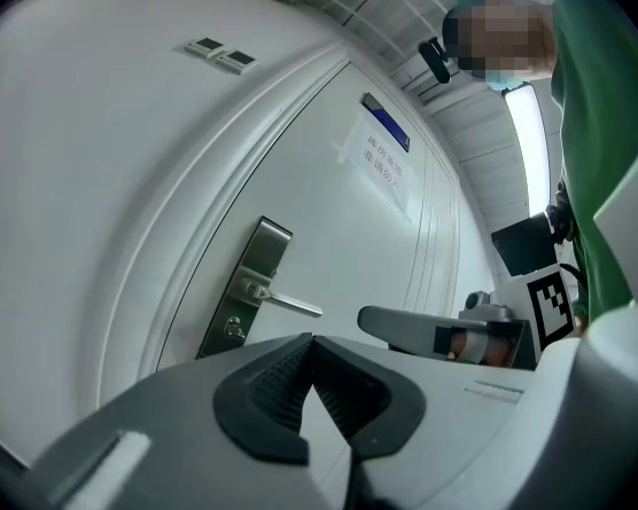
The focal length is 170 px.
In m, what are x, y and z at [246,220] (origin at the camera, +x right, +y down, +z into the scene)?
(-0.095, -0.045, 0.214)

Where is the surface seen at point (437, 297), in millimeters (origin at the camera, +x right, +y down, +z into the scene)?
(361, 129, 466)

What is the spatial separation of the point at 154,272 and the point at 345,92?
1.760 feet

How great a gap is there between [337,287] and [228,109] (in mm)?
340

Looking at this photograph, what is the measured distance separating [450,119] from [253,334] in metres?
1.165

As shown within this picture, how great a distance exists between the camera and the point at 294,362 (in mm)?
82

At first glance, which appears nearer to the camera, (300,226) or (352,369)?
(352,369)

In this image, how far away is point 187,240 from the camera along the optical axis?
17.6cm

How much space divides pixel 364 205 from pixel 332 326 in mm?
227

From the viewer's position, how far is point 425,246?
43.7cm

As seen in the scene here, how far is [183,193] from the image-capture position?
0.573 ft

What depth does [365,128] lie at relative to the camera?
0.352 meters

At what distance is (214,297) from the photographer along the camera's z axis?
188mm

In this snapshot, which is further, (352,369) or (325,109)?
(325,109)

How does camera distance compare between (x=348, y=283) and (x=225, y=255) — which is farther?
(x=348, y=283)

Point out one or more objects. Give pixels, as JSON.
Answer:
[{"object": "small nub", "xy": [233, 329]}]

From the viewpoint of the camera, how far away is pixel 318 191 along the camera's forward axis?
0.273m

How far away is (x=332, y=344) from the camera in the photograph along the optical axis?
0.295 feet
